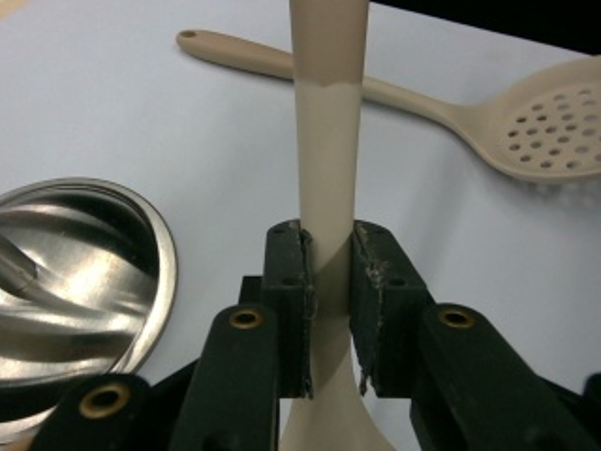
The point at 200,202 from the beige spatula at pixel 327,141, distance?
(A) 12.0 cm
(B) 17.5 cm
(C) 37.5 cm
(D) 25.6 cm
B
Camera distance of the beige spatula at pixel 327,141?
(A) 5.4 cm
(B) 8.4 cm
B
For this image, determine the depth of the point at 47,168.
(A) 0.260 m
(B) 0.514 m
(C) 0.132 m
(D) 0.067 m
A
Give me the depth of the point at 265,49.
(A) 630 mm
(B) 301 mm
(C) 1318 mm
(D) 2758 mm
B
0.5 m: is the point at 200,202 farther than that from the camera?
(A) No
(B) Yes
A
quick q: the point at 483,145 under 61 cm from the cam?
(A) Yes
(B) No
A
